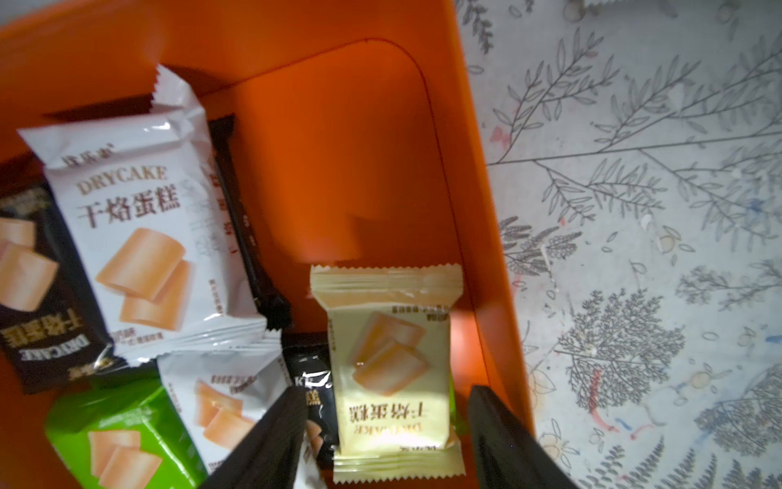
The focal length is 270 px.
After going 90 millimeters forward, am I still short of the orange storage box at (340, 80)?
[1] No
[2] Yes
[1]
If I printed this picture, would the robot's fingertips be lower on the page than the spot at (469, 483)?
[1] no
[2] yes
[1]
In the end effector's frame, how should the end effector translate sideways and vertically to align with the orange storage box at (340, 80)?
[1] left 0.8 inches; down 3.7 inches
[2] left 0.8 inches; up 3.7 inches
[2]
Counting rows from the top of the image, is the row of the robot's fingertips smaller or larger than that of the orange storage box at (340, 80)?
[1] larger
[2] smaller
[1]
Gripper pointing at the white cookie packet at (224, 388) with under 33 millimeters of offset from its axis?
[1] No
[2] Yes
[1]
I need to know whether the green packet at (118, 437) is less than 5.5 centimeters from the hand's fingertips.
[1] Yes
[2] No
[2]
